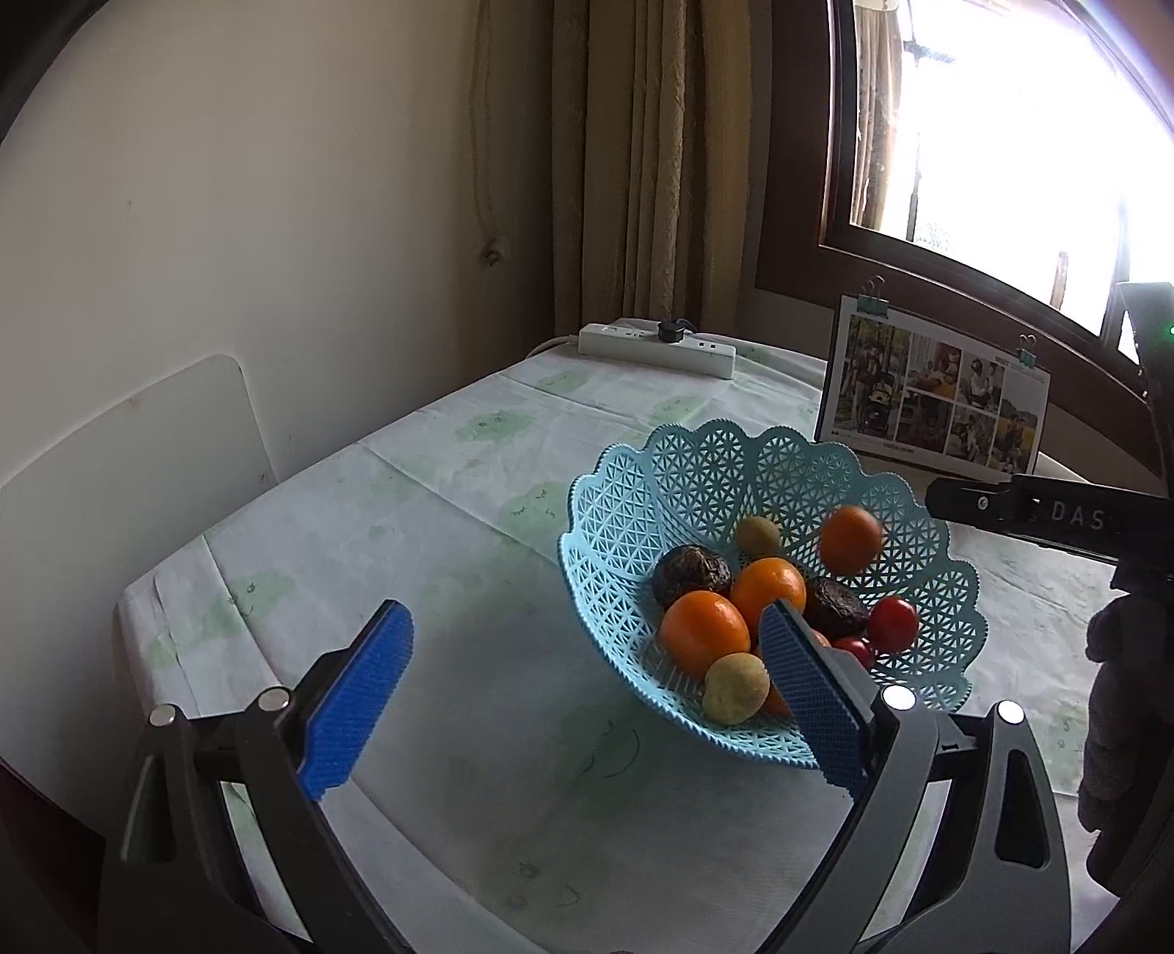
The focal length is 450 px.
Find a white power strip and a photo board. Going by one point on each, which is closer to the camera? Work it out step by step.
White power strip: pixel (657, 349), depth: about 49.8 cm
Photo board: pixel (932, 397), depth: about 33.0 cm
Depths: 33.0 < 49.8
Closer: photo board
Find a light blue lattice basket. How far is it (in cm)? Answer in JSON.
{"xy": [742, 470], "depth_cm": 27.4}
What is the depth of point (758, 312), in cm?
81.3
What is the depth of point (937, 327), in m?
0.310
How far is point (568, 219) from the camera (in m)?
0.737
